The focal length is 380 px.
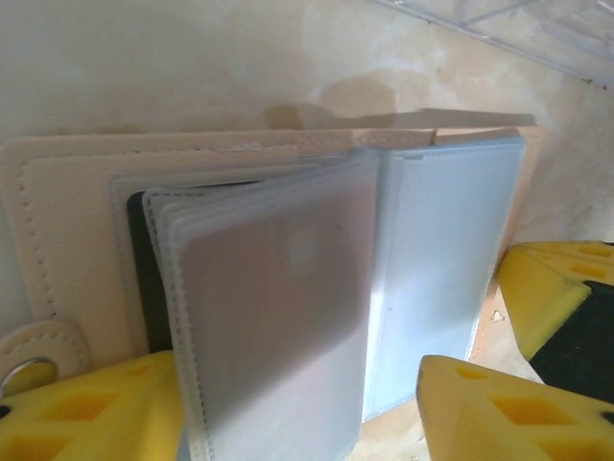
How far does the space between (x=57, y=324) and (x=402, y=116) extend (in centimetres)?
10.1

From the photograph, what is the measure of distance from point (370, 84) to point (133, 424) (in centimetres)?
9.3

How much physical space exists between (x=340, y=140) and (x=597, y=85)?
12.3cm

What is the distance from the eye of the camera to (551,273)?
0.128 m

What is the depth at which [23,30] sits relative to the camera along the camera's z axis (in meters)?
0.063

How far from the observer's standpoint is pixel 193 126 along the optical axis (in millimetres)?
81

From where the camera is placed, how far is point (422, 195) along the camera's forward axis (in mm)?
110

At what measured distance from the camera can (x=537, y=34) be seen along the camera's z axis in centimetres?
12.2

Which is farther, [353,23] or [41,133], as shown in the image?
[353,23]

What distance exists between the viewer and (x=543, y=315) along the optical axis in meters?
0.129

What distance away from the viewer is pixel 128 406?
6.5 cm

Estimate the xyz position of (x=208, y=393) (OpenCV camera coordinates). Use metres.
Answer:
(-0.020, 0.034, 0.081)

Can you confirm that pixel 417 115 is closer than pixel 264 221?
No

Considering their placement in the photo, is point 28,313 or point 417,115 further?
point 417,115

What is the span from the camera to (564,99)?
0.142 metres

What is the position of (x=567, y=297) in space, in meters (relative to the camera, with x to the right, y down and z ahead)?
(0.086, 0.020, 0.120)

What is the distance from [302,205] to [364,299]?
0.039 m

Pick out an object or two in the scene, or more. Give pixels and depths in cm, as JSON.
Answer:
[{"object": "card holder", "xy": [58, 221], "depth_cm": 7.5}, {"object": "black card", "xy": [144, 279], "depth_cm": 8.5}]
